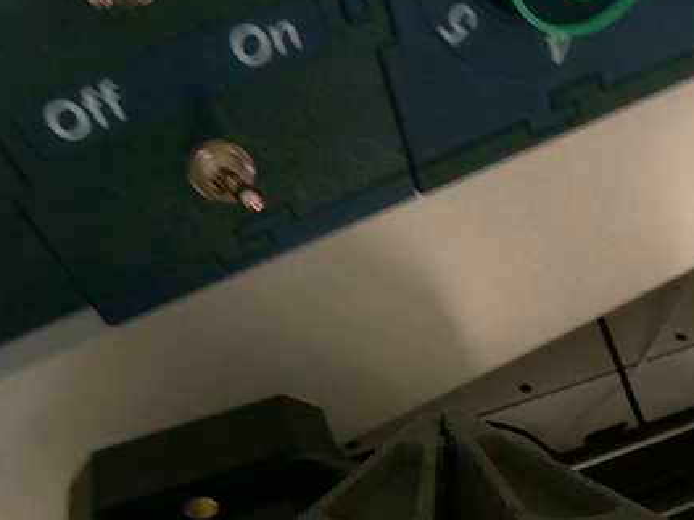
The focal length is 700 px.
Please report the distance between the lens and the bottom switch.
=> 186 mm
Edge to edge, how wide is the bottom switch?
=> 18 mm
